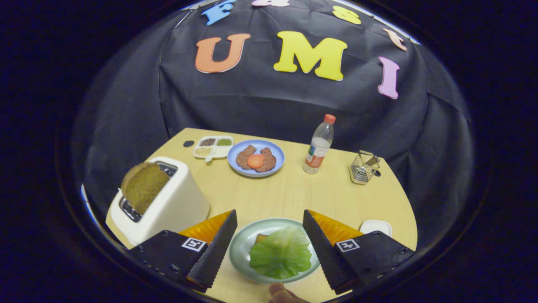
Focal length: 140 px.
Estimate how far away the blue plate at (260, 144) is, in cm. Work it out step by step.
True size ~ 20.6 cm
Edge pixels: (228, 158), (284, 158)
Size in the image = 284 - 228 = 56 px
Distance from the camera = focal length * true size / size in the image = 140 * 20.6 / 56 = 51.5 cm
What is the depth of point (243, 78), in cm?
57.9
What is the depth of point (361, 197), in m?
0.384
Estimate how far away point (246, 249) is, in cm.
21.3
